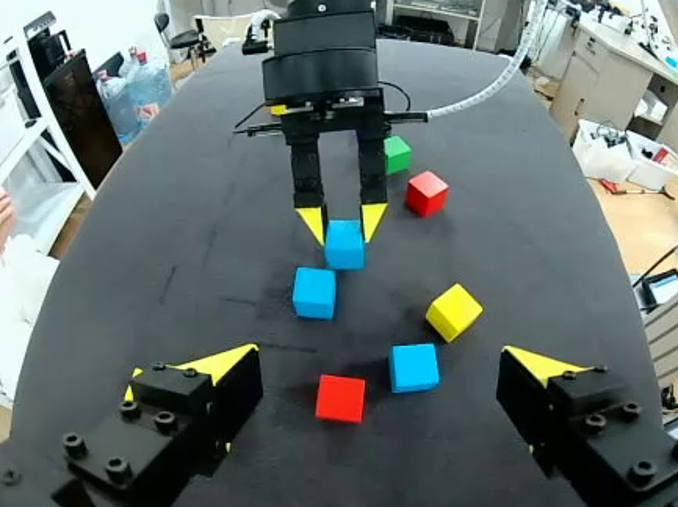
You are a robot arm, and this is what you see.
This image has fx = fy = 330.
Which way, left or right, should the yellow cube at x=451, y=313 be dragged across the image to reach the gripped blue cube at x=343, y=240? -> left
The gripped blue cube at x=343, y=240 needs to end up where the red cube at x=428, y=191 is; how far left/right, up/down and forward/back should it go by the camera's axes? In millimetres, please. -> right: 77 millimeters, up: 46 millimeters, forward: 54 millimeters
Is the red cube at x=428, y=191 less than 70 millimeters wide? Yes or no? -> yes
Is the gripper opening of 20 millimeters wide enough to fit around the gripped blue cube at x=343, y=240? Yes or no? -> no
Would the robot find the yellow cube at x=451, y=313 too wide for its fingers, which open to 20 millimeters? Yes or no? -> yes
